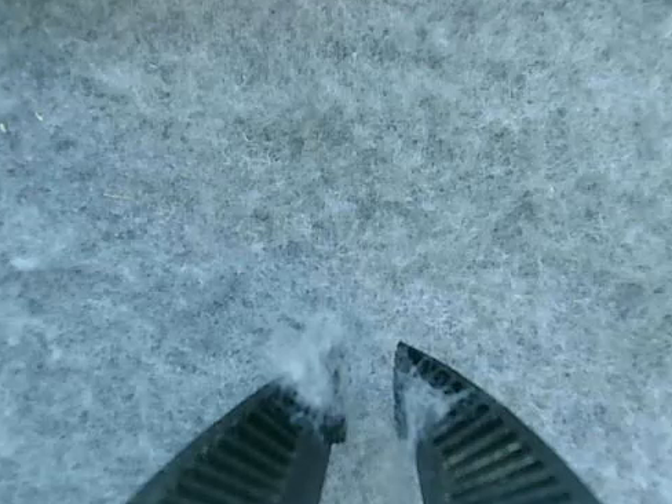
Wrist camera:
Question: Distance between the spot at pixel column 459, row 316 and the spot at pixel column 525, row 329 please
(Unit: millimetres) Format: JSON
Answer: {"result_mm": 14}

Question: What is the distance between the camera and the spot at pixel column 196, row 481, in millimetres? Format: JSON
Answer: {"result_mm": 89}

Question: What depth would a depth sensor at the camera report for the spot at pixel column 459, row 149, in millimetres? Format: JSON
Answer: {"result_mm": 134}

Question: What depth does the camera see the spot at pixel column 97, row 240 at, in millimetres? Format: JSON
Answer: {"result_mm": 139}

